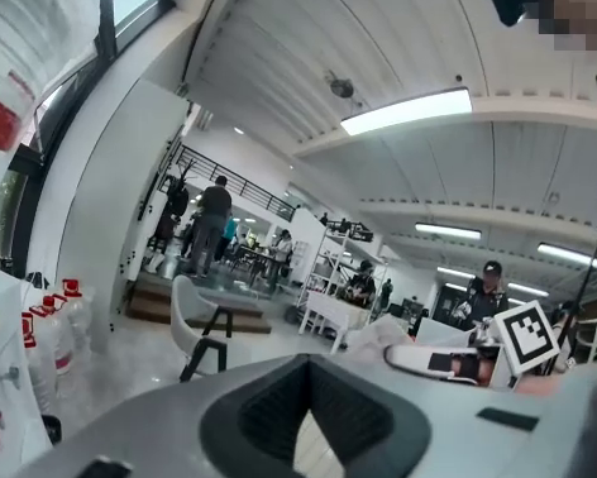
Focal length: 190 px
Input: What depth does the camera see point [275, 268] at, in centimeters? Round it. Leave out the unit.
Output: 421
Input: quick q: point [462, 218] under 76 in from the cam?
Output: no
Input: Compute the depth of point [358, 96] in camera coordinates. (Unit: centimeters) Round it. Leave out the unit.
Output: 173
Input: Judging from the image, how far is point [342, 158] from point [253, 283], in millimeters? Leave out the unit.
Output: 3003
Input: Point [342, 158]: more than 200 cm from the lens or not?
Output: yes
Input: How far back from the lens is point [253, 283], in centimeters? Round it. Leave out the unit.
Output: 400
